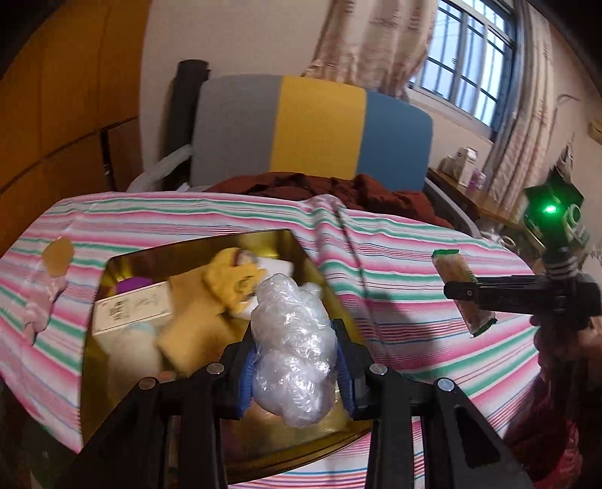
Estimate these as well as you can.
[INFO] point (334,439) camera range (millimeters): 167
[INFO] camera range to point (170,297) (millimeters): 214
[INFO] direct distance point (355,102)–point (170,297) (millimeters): 1009
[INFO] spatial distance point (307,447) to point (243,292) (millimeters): 167
